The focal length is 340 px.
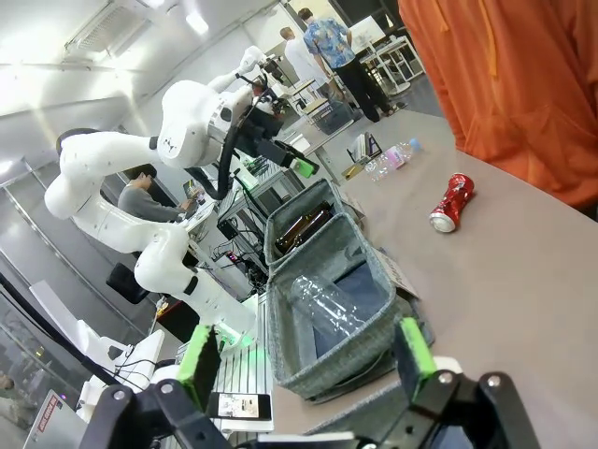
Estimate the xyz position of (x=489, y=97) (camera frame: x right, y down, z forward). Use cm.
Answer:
(38.0, -27.3, 56.4)

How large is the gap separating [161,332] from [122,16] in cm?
271.6

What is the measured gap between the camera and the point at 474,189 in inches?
24.47

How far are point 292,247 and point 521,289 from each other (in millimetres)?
568

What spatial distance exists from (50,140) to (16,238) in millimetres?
1444

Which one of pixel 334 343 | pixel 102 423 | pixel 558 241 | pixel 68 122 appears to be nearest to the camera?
pixel 102 423

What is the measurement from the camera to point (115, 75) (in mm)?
3347

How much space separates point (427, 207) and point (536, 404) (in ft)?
1.576

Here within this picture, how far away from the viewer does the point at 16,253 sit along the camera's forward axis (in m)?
2.593

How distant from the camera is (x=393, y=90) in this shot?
4.818 m

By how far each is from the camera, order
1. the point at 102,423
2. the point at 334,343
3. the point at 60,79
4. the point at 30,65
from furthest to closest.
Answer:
the point at 60,79 > the point at 30,65 > the point at 334,343 > the point at 102,423

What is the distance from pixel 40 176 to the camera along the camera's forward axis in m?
3.259

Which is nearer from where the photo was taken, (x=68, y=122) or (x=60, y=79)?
(x=60, y=79)

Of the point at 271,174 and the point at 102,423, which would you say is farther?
the point at 271,174

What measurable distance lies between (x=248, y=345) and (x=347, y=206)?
1.632 feet

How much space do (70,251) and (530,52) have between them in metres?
4.349

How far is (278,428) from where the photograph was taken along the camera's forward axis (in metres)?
0.479

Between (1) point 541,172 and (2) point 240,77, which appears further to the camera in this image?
(2) point 240,77

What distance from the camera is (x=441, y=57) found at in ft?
2.059

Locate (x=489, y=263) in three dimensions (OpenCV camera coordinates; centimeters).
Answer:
(29.4, 4.6, 46.6)

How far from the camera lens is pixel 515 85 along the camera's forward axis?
483mm

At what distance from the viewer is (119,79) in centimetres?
351.0

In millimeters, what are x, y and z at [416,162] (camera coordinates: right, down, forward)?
(315, -193, 861)
